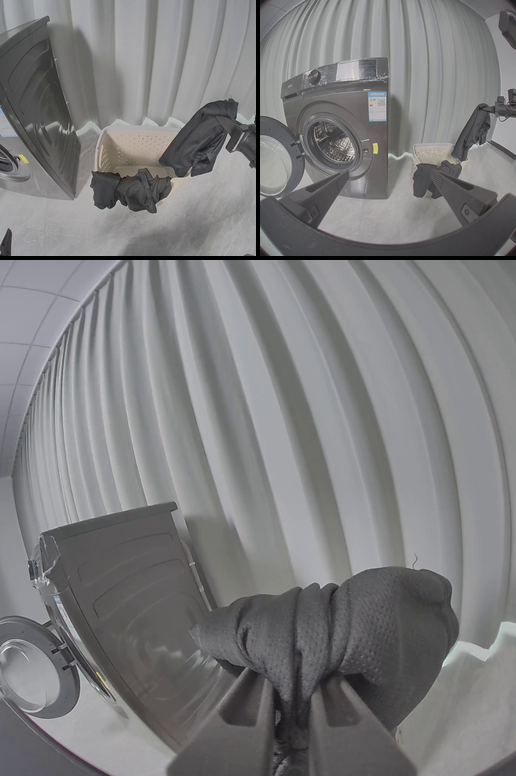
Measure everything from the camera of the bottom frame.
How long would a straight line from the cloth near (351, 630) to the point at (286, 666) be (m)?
~0.03 m
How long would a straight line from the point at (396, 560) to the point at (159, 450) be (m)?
~1.03 m
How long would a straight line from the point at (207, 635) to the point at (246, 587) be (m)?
~0.78 m
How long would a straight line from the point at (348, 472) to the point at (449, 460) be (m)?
~0.32 m
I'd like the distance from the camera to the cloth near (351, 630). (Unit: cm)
~6 cm
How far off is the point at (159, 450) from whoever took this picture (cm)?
~89 cm
